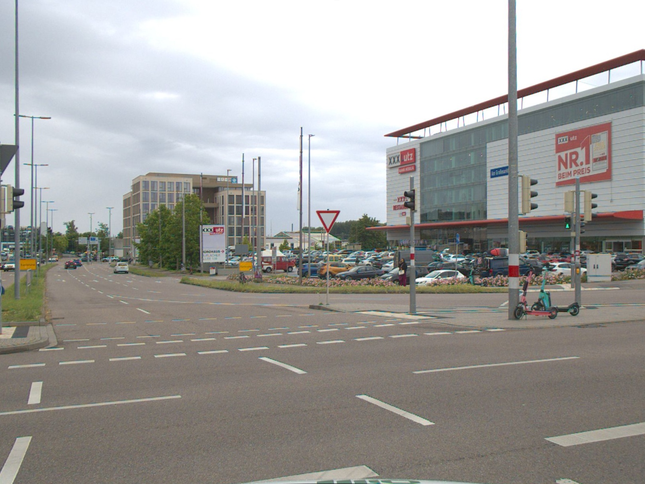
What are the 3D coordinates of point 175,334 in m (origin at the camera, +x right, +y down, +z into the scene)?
(-3.24, 1.95, 14.39)

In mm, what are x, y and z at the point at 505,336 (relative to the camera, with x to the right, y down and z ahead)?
(3384, 1666, 11971)

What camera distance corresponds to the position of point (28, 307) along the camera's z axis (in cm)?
2210

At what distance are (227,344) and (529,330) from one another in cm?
585

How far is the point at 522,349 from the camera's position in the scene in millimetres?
10234

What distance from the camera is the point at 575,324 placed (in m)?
13.6

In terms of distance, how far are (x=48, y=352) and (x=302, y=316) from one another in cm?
786

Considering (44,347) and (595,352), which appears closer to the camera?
(595,352)

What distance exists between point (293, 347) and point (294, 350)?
0.31 m

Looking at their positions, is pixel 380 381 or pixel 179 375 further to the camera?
pixel 179 375

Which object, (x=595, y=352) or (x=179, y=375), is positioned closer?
(x=179, y=375)

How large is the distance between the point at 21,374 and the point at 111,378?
157cm

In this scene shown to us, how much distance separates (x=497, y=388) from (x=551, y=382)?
26.8 inches

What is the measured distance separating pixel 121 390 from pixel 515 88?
1093 cm

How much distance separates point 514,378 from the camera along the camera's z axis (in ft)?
25.4

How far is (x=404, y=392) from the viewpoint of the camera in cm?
736

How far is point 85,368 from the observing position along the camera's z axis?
9933 millimetres

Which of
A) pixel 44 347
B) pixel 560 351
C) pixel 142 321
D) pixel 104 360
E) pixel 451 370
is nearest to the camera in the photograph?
pixel 451 370

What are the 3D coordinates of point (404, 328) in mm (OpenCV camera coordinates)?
(1710, 1721, 13555)

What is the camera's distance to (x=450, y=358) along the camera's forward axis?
9.50 m

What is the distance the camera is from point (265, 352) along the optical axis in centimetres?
1094

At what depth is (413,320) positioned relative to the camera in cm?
1555

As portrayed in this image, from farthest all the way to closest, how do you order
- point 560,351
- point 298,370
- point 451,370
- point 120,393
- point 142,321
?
point 142,321, point 560,351, point 298,370, point 451,370, point 120,393
